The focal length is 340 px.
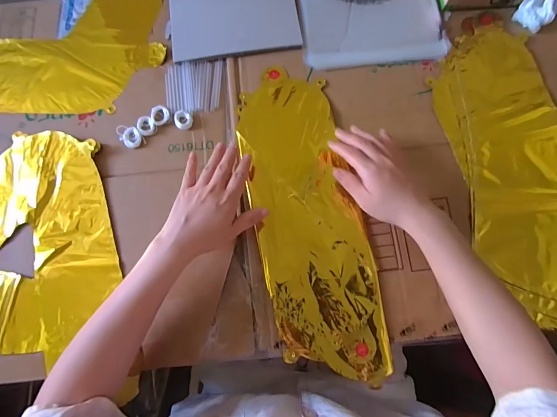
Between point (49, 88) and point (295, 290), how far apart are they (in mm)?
469

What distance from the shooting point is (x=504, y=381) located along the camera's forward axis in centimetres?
35.0

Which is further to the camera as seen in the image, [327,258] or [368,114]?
[368,114]

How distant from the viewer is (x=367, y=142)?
41.3 cm

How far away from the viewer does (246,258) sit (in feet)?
1.458

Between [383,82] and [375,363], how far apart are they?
38.7 cm

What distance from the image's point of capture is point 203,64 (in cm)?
51.4

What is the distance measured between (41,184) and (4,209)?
59 millimetres

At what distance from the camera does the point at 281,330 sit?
424mm

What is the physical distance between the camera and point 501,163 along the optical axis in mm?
454

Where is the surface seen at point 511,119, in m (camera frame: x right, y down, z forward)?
(0.323, -0.124, 0.473)

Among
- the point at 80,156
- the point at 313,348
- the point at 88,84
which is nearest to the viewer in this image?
the point at 313,348

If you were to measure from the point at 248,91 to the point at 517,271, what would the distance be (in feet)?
1.431

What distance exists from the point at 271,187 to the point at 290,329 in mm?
184

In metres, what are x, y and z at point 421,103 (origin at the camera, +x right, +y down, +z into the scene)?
(0.205, -0.150, 0.489)

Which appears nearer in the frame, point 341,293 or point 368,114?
point 341,293

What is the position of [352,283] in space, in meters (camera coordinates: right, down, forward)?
(0.092, 0.094, 0.426)

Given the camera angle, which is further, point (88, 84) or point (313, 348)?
point (88, 84)

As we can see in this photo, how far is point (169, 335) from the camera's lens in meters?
0.426

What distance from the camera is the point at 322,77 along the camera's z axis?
1.655 ft

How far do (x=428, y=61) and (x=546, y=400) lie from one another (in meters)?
0.438

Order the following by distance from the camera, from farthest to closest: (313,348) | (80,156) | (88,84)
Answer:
(88,84) > (80,156) > (313,348)

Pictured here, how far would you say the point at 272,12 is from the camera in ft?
1.866
